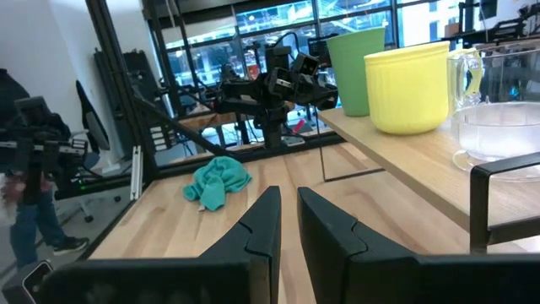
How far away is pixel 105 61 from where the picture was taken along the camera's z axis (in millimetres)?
682

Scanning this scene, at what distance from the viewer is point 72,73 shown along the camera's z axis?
11.130ft

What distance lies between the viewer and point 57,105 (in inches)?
131.18

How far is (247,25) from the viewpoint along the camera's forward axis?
4.345 meters

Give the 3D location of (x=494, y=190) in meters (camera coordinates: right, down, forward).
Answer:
(0.149, 0.025, 0.179)

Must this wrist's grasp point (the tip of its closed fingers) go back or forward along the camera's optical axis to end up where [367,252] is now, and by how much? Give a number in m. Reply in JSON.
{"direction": "back", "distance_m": 0.049}

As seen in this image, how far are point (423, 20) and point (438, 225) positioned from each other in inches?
185.30

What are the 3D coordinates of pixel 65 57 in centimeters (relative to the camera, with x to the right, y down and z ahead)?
(-251.4, -116.3, 334.2)

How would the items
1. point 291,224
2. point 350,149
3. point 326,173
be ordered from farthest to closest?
point 350,149 → point 326,173 → point 291,224

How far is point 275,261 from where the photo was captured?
6.9cm

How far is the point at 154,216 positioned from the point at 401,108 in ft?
1.635

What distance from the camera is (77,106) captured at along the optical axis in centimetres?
342.9

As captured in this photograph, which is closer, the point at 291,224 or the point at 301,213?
the point at 301,213

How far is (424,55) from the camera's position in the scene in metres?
0.264

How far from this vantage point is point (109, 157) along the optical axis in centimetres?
356.5

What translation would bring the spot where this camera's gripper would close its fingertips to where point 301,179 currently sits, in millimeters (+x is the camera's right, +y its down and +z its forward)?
(61, 41, 494)

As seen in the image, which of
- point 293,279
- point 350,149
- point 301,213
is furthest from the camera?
point 350,149

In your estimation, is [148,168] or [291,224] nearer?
[291,224]

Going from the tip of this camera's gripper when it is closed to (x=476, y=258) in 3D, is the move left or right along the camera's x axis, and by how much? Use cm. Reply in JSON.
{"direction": "right", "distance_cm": 1.8}

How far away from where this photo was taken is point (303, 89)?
60.3 cm

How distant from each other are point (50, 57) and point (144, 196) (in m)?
3.700

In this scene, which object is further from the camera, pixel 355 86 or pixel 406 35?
pixel 406 35

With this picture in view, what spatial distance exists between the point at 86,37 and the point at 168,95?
79.21 inches

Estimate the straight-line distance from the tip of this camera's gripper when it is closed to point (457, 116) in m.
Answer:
0.177

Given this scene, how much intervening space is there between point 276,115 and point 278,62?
152mm

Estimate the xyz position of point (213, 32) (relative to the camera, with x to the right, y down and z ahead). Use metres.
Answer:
(-0.890, -1.923, 4.389)

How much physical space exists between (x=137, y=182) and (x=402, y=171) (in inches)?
25.65
